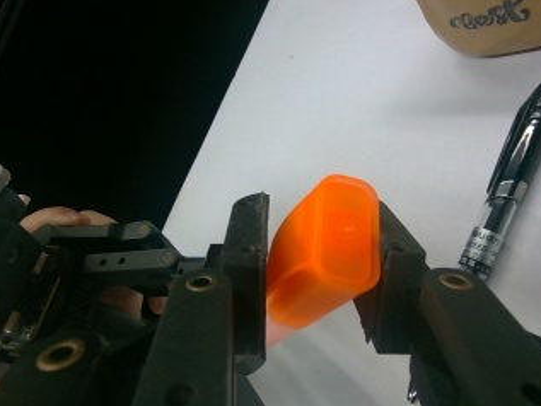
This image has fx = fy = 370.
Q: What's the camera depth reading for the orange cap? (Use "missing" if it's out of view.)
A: 7.6 centimetres.
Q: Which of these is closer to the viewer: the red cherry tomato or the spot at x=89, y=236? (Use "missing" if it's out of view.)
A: missing
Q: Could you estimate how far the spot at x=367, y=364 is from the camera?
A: 17.8 centimetres.
